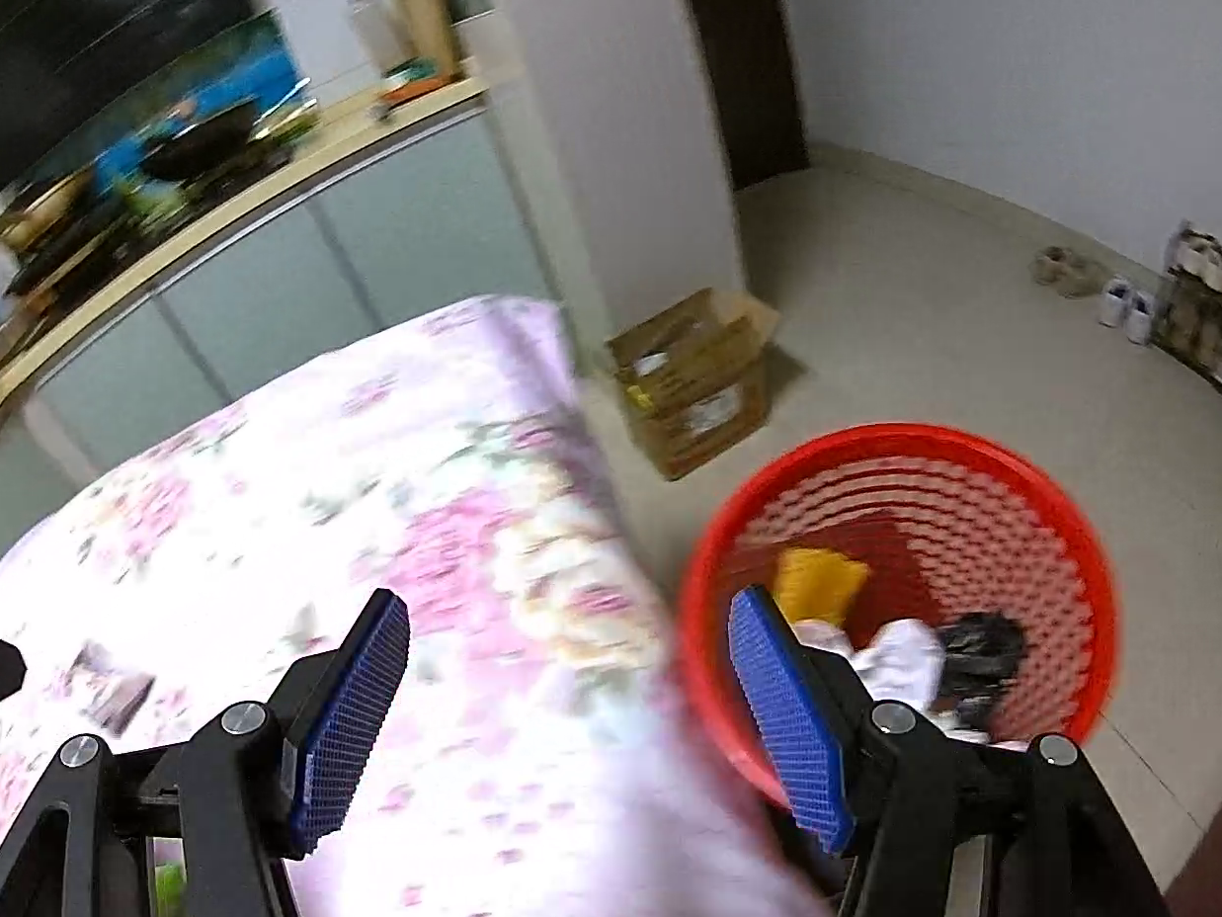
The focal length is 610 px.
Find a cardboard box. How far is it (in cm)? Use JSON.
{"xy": [692, 369], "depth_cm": 108.1}
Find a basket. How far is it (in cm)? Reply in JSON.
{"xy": [956, 525], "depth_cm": 29.6}
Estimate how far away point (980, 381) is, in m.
1.124
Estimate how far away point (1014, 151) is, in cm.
132.1
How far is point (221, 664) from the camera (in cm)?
29.1
